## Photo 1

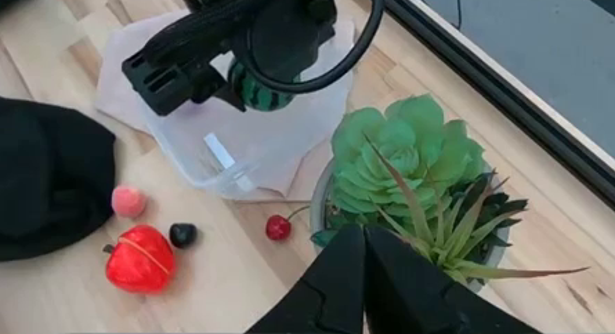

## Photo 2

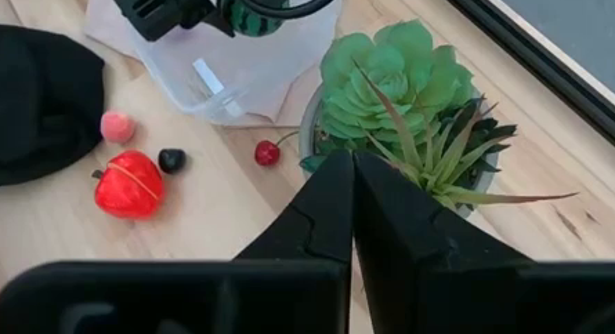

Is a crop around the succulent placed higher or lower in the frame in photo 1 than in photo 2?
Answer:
Lower
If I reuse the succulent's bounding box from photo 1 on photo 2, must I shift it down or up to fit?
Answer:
Up
